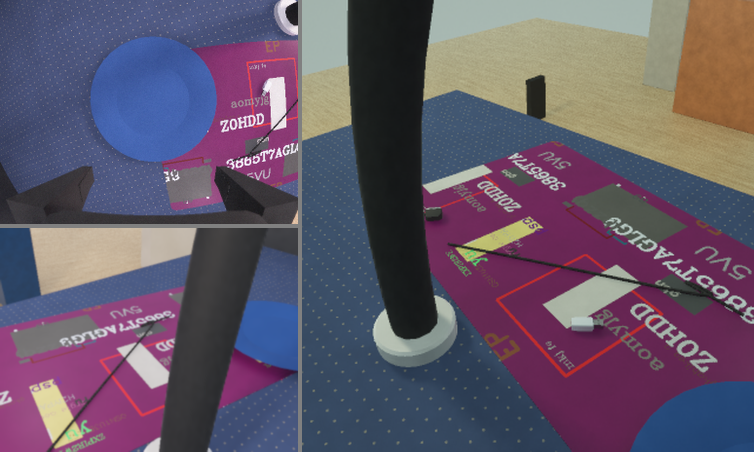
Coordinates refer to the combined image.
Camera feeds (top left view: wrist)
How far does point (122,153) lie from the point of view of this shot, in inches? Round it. about 16 in
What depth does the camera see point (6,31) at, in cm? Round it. about 37 cm
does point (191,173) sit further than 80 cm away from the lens no
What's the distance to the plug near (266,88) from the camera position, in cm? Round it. about 35 cm
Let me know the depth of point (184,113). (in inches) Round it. about 15 in
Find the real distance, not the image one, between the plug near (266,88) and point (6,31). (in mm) about 654 mm
